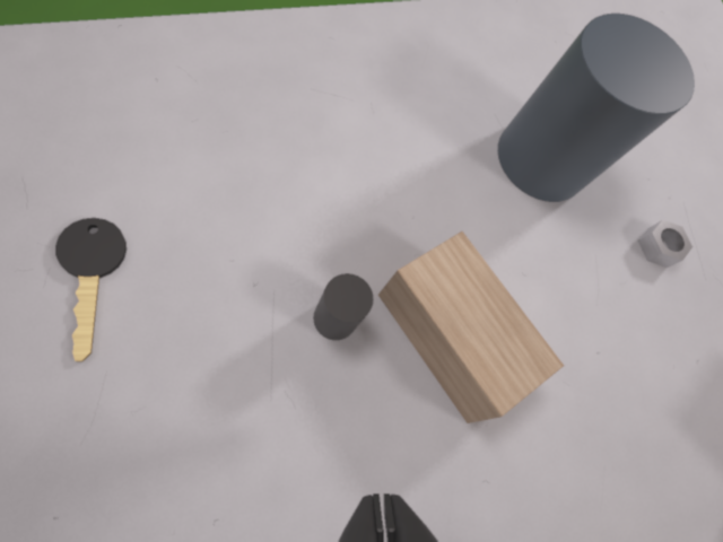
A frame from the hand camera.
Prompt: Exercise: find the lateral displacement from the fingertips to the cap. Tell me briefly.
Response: For the cap: 11 millimetres to the left.

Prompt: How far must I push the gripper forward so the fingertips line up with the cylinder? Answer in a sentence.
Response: I'd say 73 millimetres.

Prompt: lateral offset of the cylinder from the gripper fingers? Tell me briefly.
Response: Probably 88 millimetres to the right.

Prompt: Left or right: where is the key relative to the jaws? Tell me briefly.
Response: Left, judging by the image.

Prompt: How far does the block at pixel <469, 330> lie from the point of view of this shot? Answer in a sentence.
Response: I'd estimate 188 millimetres.

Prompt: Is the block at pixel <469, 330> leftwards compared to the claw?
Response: no

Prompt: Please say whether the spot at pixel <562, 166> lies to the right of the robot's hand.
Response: yes

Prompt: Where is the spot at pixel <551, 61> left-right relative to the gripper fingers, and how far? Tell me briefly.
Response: Estimate: 110 millimetres to the right.

